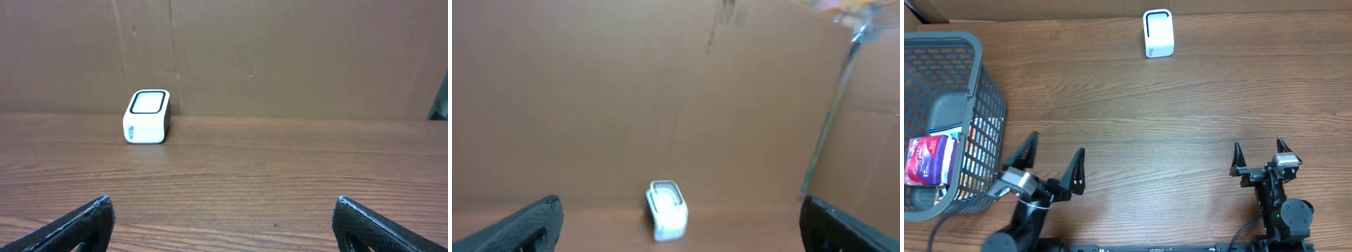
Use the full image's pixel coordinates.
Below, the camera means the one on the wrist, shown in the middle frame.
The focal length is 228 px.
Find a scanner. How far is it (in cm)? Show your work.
Position in the image: (667, 209)
Endpoints: (650, 213), (687, 205)
Size in pixels = sqrt((687 - 650)^2 + (213 - 205)^2) = 38 px
Actual size ≈ 10.5 cm
Distance from the camera = focal length * actual size / size in pixels = 228 * 10.5 / 38 = 63.0 cm
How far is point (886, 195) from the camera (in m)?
0.805
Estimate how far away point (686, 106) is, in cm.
70.3
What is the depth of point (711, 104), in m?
0.735
